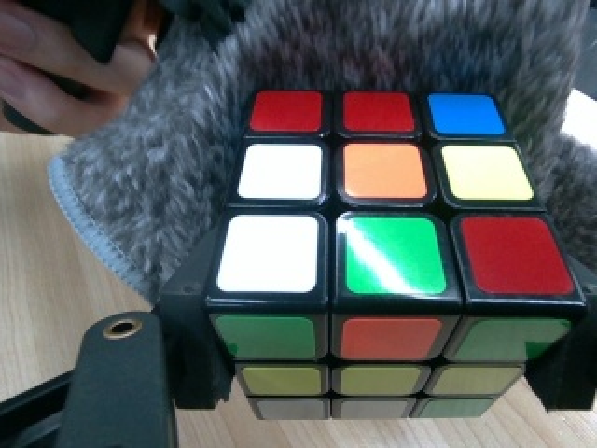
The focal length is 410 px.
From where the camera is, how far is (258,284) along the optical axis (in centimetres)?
6.9

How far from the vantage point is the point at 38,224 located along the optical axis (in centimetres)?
25.1

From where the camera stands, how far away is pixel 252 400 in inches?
3.77

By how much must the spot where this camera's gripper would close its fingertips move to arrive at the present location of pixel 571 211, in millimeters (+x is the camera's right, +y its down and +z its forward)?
(76, -11, 21)

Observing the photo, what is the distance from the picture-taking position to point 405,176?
0.083m

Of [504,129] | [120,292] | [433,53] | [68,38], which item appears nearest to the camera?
[504,129]

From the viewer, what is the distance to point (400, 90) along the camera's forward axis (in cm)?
10.2

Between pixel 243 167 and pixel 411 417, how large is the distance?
0.077m

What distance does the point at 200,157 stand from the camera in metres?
0.121

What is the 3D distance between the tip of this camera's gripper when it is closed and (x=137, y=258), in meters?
0.067

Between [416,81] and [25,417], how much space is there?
0.102 metres

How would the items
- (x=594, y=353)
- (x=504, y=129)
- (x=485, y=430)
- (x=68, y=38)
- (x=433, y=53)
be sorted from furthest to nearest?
(x=485, y=430) > (x=68, y=38) > (x=433, y=53) > (x=504, y=129) > (x=594, y=353)

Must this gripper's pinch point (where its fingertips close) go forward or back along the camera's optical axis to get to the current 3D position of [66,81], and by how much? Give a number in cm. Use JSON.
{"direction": "forward", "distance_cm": 4.9}

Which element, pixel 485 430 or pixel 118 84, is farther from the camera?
pixel 485 430

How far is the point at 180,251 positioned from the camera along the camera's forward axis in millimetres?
124

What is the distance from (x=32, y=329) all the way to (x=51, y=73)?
0.122 m

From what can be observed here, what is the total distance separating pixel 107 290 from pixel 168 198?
12.5cm

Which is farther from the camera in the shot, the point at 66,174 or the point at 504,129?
the point at 66,174

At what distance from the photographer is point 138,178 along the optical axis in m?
0.123

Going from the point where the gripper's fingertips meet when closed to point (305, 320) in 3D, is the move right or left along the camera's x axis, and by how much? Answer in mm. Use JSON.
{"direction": "left", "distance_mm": 18}

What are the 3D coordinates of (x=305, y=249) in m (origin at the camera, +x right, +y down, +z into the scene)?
(0.001, 0.005, 0.073)

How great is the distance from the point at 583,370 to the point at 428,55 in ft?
0.276

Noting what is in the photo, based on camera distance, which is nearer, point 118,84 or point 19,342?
point 118,84

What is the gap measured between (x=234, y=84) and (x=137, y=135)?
3.4 cm

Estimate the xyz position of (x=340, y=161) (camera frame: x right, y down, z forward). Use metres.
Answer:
(0.009, -0.013, 0.086)

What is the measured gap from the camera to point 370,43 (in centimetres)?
11.3

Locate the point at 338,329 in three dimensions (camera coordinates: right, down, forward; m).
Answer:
(0.007, 0.018, 0.069)
